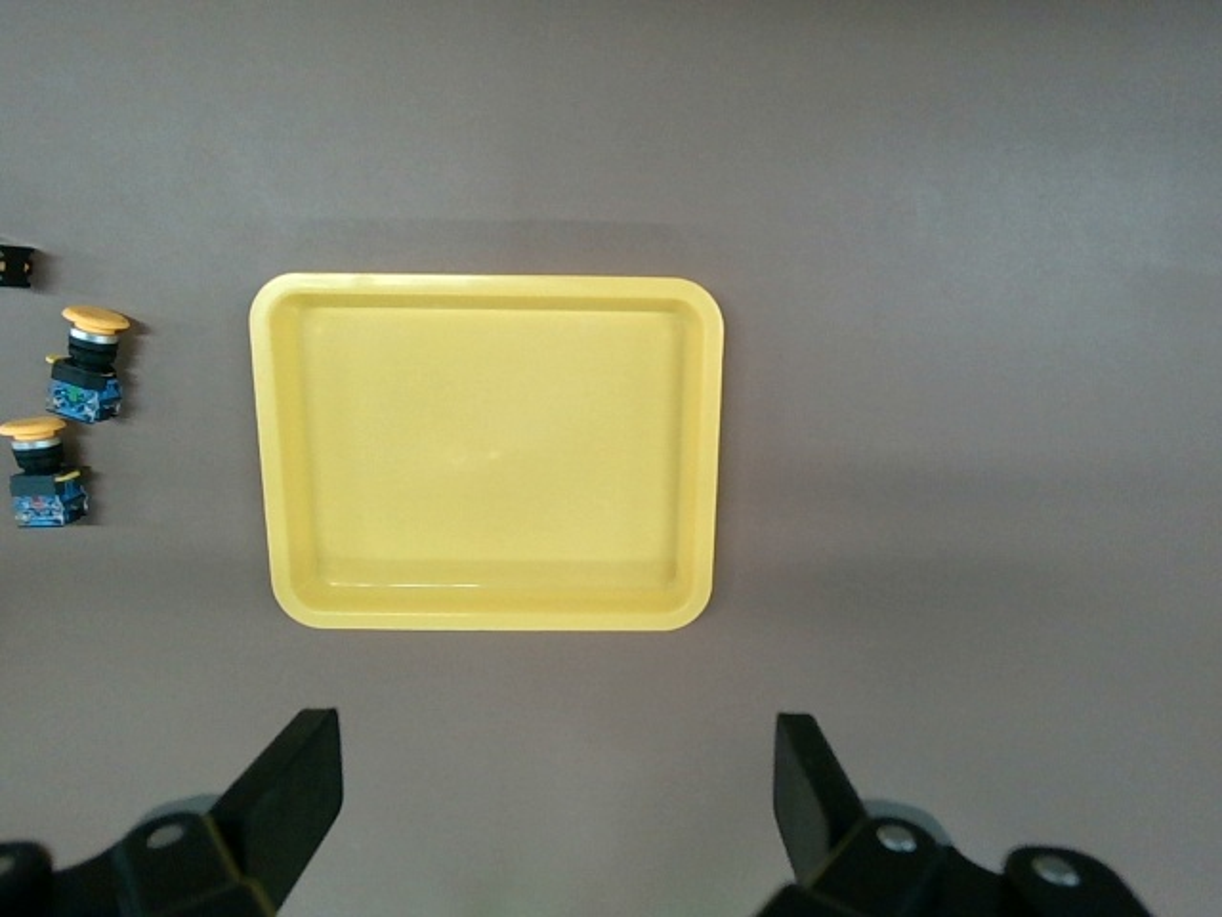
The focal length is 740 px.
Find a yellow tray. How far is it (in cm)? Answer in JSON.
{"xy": [485, 453], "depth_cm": 56.6}
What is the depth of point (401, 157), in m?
0.52
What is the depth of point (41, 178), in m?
0.52
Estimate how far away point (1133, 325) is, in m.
0.56
